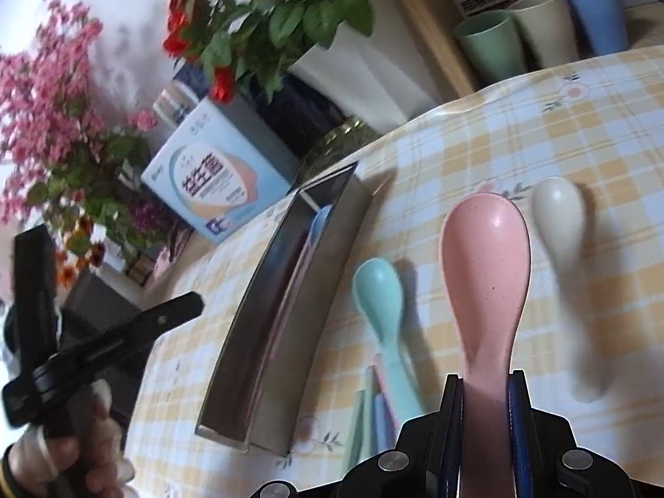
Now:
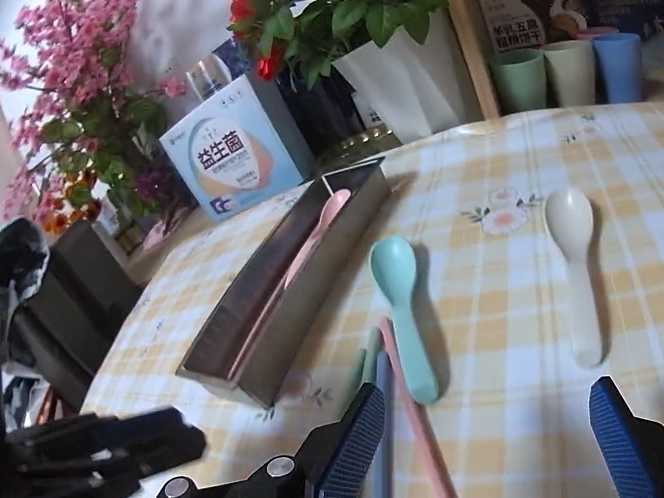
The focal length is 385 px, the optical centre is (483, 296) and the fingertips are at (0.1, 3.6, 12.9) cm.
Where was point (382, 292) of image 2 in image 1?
[371, 323]
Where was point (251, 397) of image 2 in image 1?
[268, 443]
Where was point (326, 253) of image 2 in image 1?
[313, 281]
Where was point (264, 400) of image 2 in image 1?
[280, 447]
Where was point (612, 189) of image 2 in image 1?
[604, 167]
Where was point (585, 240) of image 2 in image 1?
[575, 244]
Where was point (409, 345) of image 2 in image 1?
[399, 387]
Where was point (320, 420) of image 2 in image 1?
[333, 465]
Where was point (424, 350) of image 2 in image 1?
[415, 391]
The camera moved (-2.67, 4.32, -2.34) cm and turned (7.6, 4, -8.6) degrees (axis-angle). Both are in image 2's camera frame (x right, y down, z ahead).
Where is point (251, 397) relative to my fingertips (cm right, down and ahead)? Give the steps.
In image 1: (268, 443)
Lens distortion: too large to triangulate
Depth by eye ~ 21.8 cm
Right of the camera ~ -15.6 cm
Down from the camera ~ 6.7 cm
From the fingertips = (right, down, depth) - fingertips = (-15.6, 6.7, 21.8) - (0.1, 3.6, 12.9) = (-15.7, 3.1, 8.9) cm
Between the fingers? no
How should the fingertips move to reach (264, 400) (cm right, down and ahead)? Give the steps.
In image 1: (280, 447)
Lens distortion: too large to triangulate
Depth by eye ~ 22.9 cm
Right of the camera ~ -15.3 cm
Down from the camera ~ 7.2 cm
From the fingertips = (right, down, depth) - fingertips = (-15.3, 7.2, 22.9) - (0.1, 3.6, 12.9) = (-15.4, 3.6, 10.0) cm
Between the fingers? no
